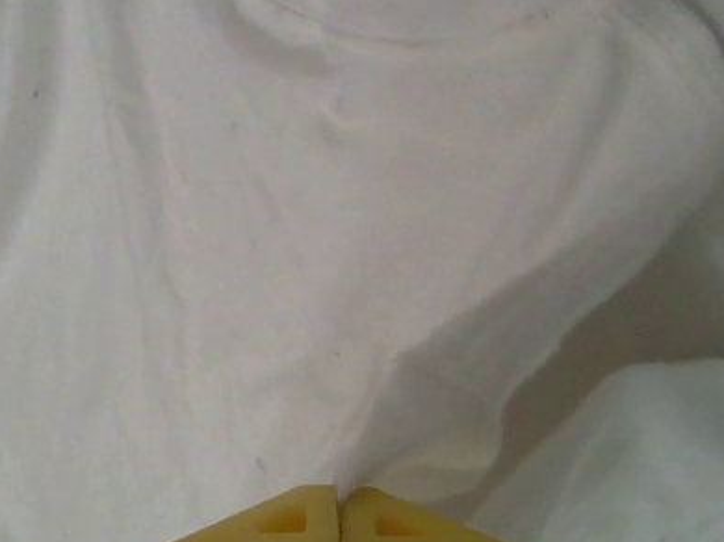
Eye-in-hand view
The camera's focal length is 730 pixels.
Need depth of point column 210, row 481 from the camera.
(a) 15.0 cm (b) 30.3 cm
b
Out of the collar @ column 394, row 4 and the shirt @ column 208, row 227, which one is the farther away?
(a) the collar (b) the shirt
b
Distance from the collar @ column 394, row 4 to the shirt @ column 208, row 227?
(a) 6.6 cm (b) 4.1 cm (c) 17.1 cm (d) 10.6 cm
d
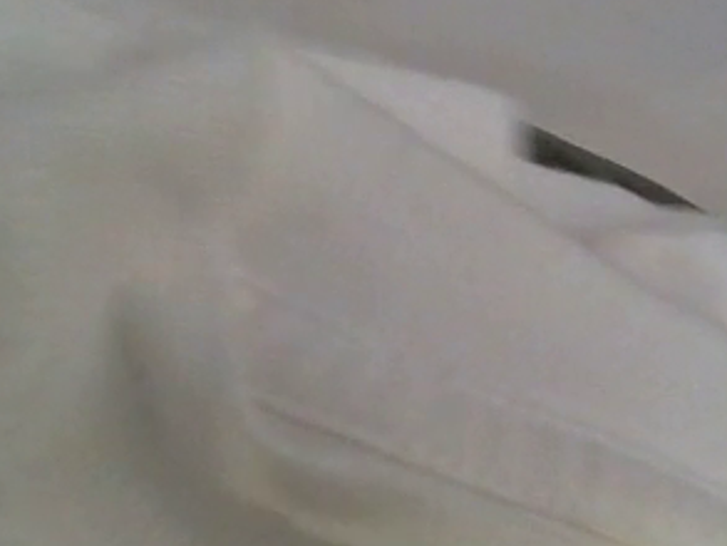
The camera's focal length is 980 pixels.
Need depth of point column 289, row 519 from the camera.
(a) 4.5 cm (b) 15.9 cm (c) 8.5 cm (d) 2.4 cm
c
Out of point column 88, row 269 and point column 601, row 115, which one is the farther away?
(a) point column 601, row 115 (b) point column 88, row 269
a
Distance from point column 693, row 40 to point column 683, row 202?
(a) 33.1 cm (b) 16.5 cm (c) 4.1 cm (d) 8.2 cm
c
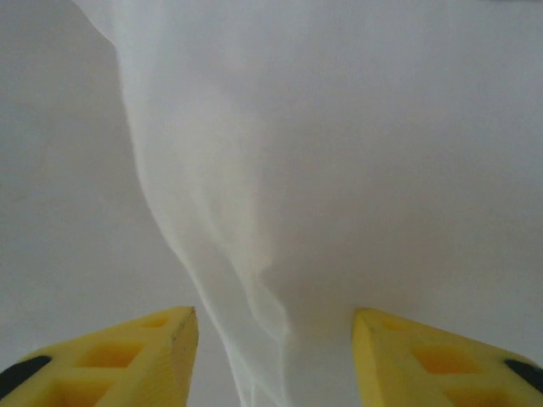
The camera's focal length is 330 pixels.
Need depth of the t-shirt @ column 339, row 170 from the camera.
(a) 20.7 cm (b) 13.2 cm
b
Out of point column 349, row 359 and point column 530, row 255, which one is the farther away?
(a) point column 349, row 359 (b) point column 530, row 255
a
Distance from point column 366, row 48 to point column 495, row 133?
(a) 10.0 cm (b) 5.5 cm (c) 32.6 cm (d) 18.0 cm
b
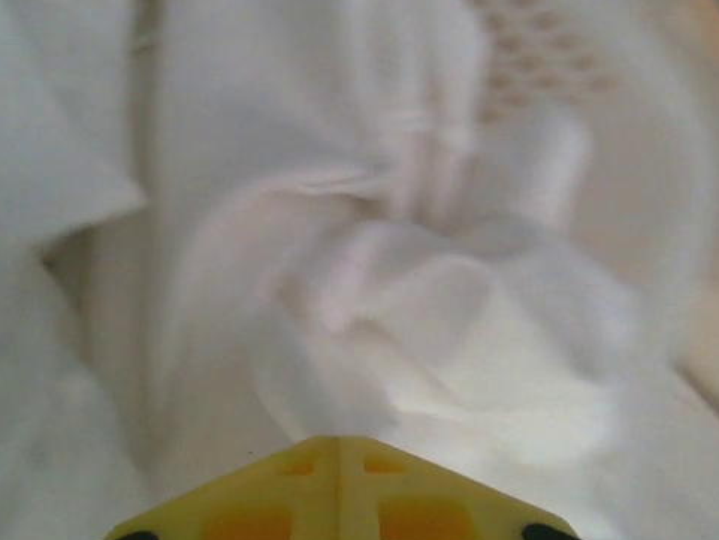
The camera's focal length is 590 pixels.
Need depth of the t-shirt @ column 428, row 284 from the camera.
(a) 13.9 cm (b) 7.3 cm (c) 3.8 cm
a
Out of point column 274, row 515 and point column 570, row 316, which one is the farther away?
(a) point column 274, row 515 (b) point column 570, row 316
b
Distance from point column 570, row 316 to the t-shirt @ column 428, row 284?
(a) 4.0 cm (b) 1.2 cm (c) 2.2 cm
a
